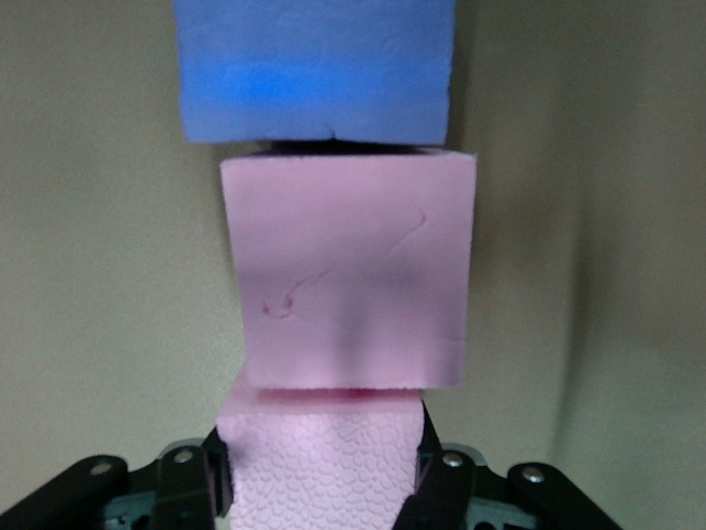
* **the end pink cube near (321, 463) z-depth:** 5 inches.
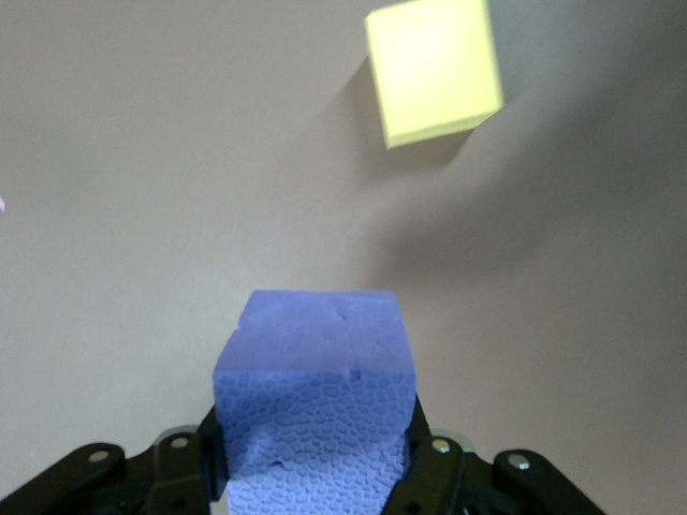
* **pixel (366, 119) z-depth:** 11 inches.
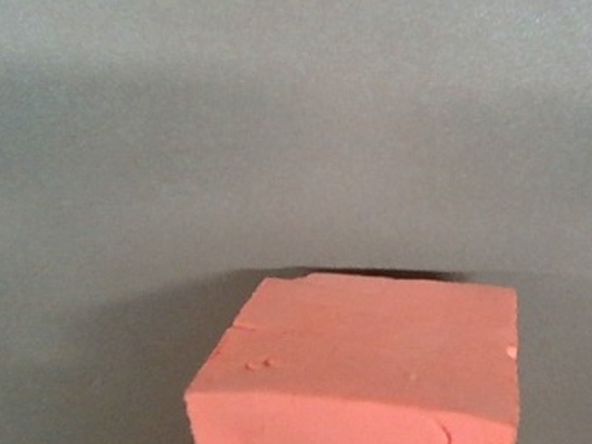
* **the pink-orange block near (357, 401) z-depth:** 5 inches.
